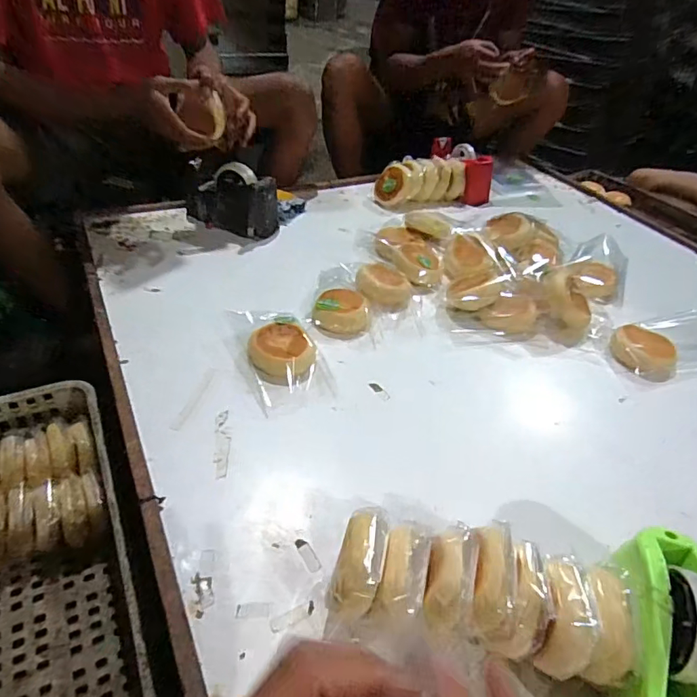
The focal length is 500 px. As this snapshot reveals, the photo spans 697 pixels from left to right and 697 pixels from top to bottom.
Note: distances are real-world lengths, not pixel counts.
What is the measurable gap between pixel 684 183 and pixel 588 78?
566 millimetres

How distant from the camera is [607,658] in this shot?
402 millimetres

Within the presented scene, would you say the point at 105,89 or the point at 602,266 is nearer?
the point at 602,266

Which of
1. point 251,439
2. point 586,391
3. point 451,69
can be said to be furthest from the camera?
point 451,69

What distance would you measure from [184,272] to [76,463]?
0.364m

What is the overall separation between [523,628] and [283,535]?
246 mm

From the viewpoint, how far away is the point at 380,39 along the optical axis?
1508 mm

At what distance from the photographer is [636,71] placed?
181.3cm

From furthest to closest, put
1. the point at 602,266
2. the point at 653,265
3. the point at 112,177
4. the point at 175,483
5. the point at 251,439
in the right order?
the point at 112,177 > the point at 653,265 > the point at 602,266 > the point at 251,439 > the point at 175,483

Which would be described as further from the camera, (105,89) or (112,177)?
(112,177)

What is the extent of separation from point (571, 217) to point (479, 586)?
103.8 cm

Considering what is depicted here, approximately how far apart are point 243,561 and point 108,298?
1.677 feet

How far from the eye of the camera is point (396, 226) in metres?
1.037

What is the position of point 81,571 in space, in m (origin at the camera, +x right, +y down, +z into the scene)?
(-0.398, 0.332, 0.743)

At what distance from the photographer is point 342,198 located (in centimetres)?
120.2

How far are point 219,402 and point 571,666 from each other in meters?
0.473

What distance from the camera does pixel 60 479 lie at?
2.534 feet

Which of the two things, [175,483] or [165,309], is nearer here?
[175,483]

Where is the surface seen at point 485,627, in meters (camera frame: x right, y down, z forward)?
(0.116, 0.237, 0.424)

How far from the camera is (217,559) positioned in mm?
505

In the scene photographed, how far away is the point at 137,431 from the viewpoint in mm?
608

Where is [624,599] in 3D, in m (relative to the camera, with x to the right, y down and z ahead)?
(0.232, 0.211, 0.420)

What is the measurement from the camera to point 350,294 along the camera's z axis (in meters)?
0.790
